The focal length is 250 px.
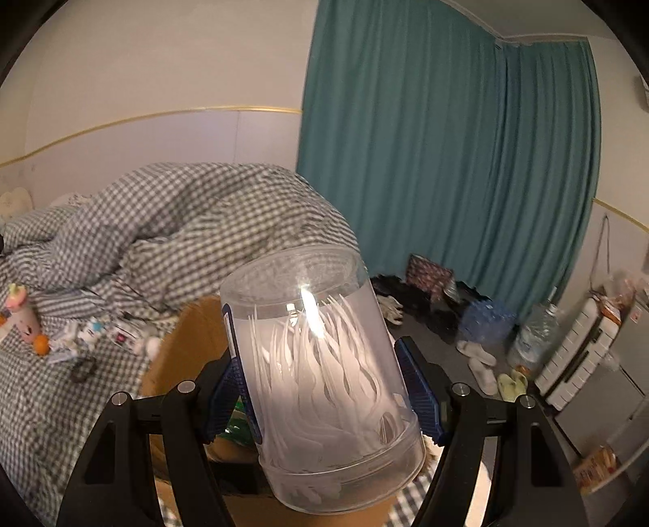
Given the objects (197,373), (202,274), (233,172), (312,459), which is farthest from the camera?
(233,172)

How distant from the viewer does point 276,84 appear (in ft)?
3.359

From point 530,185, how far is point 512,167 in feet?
0.749

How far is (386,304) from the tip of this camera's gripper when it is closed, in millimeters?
1543

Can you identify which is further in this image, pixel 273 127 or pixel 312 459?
pixel 273 127

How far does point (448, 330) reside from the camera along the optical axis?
1.456 meters

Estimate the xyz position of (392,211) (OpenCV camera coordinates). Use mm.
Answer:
(471, -421, 1656)

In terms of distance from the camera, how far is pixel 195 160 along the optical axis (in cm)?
110.6

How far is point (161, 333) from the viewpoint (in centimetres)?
45.7

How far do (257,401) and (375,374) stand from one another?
0.138 feet

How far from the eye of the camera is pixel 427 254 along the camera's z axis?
1.938m

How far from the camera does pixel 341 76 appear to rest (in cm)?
110.7

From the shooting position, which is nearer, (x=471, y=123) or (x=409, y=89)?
(x=409, y=89)

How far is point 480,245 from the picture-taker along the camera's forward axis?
76.56 inches

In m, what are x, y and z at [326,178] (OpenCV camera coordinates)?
(0.009, -0.553, 1.408)

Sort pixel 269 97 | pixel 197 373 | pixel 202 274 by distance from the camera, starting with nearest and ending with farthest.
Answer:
pixel 197 373, pixel 202 274, pixel 269 97

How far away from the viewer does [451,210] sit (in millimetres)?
1751

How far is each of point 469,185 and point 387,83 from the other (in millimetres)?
1018

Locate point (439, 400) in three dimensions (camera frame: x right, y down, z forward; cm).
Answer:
(3.8, 4.3, 6.9)

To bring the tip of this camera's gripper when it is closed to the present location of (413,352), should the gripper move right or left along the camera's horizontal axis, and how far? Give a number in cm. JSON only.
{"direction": "right", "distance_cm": 3.5}

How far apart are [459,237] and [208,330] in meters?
2.054

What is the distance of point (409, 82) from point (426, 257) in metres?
1.364

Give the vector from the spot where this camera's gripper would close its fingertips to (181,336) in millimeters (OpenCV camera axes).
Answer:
(-194, 50, 161)

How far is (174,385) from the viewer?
23.8 cm

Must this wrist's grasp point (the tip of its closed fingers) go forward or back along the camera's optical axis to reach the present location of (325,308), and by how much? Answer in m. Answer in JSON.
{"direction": "back", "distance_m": 0.037}

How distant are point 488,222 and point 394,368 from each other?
2.259 metres

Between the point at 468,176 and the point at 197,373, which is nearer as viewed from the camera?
the point at 197,373
